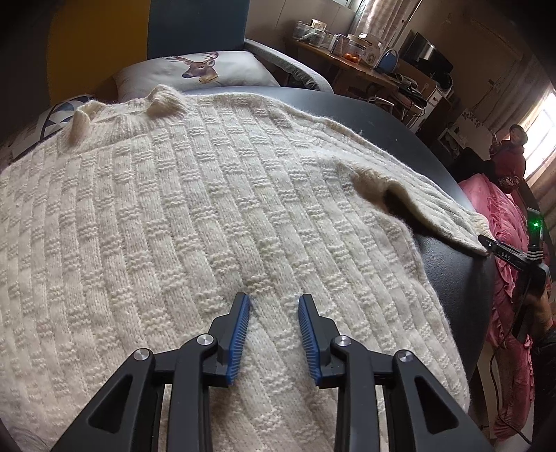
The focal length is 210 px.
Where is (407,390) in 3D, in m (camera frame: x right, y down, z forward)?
(0.043, 0.048, 0.047)

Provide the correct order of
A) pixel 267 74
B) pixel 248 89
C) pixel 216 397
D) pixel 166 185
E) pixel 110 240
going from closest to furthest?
pixel 216 397 → pixel 110 240 → pixel 166 185 → pixel 248 89 → pixel 267 74

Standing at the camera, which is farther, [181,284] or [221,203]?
[221,203]

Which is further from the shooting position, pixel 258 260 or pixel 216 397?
pixel 258 260

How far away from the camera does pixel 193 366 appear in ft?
0.202

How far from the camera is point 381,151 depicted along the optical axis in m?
0.269

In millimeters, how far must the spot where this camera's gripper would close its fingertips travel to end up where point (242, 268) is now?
27

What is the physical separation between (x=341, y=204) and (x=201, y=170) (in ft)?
0.409

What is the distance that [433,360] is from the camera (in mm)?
128

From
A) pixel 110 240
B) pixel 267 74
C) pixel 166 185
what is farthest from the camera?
pixel 267 74

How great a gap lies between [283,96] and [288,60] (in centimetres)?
39.5

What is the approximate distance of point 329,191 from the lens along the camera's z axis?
187mm

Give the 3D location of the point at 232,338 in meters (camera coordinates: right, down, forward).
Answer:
(-0.017, 0.040, 0.080)

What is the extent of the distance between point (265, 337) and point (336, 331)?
0.045 m

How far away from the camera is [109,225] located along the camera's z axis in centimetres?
11.8

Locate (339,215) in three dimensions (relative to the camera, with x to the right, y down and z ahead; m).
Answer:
(0.056, -0.023, 0.176)

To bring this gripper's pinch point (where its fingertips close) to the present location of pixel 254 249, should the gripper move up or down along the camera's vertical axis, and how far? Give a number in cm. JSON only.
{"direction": "up", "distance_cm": 3.0}

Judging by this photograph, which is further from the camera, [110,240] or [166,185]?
[166,185]

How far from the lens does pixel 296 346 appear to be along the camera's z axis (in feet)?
0.380

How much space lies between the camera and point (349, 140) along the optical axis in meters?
0.255

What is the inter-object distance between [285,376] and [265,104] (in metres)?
0.277

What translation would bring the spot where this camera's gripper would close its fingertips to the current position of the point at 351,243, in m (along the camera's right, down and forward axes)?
(0.061, -0.034, 0.033)

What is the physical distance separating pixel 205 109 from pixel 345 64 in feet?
2.954

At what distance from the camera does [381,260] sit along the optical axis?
0.537 ft

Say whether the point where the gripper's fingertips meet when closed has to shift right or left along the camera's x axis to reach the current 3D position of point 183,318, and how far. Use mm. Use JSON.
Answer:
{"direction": "left", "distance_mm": 51}

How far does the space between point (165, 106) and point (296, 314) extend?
0.795 feet

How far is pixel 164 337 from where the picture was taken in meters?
0.098
